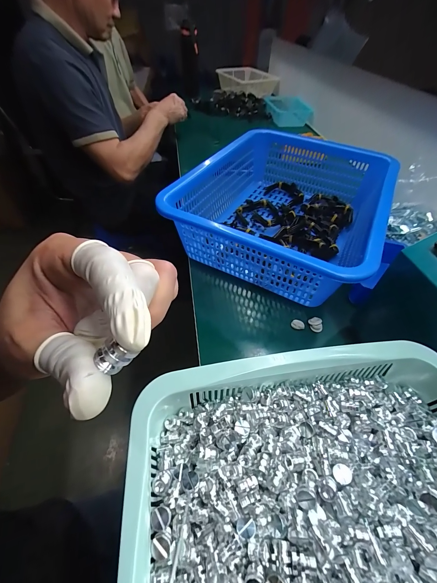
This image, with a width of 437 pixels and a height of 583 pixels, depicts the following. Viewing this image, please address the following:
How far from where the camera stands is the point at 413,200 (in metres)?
0.54

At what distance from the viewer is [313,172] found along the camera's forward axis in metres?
0.66

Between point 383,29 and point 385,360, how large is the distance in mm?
1661

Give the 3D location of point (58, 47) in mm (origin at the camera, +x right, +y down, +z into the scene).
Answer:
(-395, -601, 628)

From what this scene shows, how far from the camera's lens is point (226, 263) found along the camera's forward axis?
469 mm

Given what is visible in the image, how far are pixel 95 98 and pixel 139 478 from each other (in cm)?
88.4

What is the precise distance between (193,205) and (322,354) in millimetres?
383

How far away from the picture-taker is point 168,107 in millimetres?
807

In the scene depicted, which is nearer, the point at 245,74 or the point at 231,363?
the point at 231,363

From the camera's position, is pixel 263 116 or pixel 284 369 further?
pixel 263 116

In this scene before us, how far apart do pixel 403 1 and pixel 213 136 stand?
0.96m

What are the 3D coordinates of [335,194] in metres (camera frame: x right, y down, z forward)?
(0.302, -0.250, 0.656)

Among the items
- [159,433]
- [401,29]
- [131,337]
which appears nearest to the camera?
[131,337]

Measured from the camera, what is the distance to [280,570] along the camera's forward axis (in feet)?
0.55

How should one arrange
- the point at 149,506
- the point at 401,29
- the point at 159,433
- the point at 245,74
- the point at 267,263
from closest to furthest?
the point at 149,506, the point at 159,433, the point at 267,263, the point at 401,29, the point at 245,74

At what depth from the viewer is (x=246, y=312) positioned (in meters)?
0.52

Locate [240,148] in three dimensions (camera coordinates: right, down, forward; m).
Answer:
(0.053, -0.344, 0.613)

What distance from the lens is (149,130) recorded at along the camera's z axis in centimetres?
77.6

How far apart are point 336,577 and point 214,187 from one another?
1.925ft

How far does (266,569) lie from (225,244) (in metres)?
0.37

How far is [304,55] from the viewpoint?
1174 millimetres

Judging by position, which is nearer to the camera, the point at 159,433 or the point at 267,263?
the point at 159,433

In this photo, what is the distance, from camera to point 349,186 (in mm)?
634
